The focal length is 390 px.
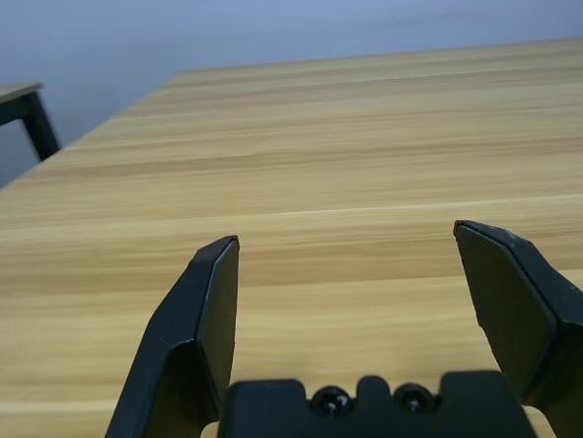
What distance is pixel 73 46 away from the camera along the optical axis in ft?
2.219

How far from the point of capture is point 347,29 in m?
0.624

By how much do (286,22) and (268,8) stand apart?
3.4 centimetres

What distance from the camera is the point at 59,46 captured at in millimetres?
678

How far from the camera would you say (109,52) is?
0.675 meters

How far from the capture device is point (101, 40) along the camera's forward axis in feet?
2.190

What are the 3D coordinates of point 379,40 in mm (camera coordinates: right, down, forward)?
(142, -287, 628)

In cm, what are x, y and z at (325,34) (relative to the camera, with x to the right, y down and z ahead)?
(5.4, -29.8, 63.0)

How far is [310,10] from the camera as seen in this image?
615mm

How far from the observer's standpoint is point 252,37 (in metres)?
0.643

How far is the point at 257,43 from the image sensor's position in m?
0.647

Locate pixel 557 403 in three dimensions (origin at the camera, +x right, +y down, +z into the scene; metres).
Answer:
(0.056, 0.039, 0.079)

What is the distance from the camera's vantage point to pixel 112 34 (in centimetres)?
66.0
